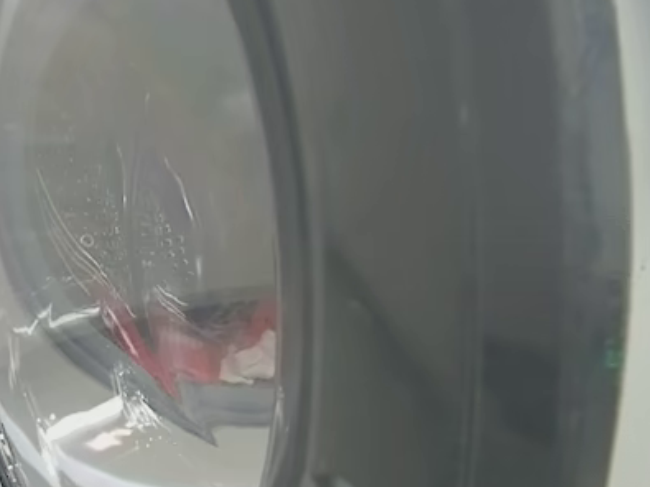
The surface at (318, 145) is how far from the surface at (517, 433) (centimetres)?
approx 5.0 centimetres
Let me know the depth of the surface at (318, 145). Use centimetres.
I'd estimate 12.9 centimetres.
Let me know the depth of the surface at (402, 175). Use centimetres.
The surface at (402, 175) sits about 12.0 centimetres away.
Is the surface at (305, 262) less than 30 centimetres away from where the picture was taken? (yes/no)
yes
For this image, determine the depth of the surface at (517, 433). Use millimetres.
It's about 116 millimetres away.
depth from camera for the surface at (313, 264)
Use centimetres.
The surface at (313, 264) sits about 13.4 centimetres away.
